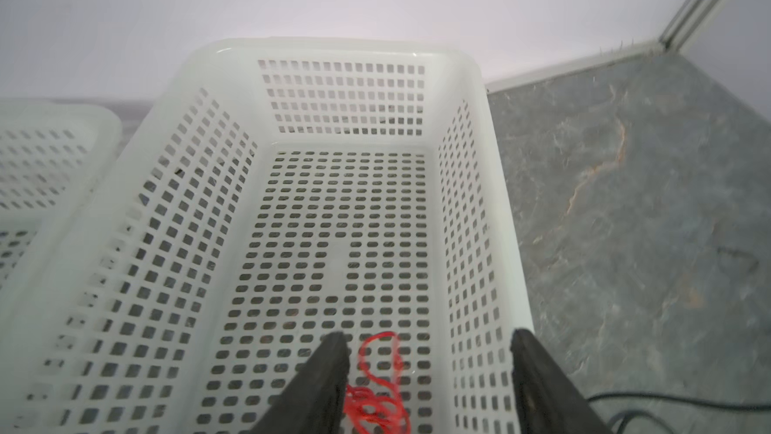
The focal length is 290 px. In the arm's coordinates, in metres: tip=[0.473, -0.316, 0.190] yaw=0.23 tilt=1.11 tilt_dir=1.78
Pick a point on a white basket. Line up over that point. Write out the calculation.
White basket: at (297, 208)
Where the gripper would land: (409, 390)
Error right in the image ~ -0.117 m
Error up in the image ~ 0.145 m
Image right, in the arm's axes = (cos(yaw), sin(yaw)) = (cos(0.23), sin(0.23)) = (0.974, 0.228)
Image up, in the arm's axes = (-sin(yaw), cos(yaw)) = (-0.228, 0.974)
Move = error right * image right + error up * image up = -0.117 * (0.974, 0.228) + 0.145 * (-0.228, 0.974) = (-0.147, 0.115) m
Goal = tip + move = (0.473, -0.316) + (-0.147, 0.115) = (0.326, -0.201) m
Distance to move = sqrt((-0.147)**2 + 0.115**2) = 0.187 m
Lined up to begin with (within 0.02 m)? 0.187 >= 0.02, so no
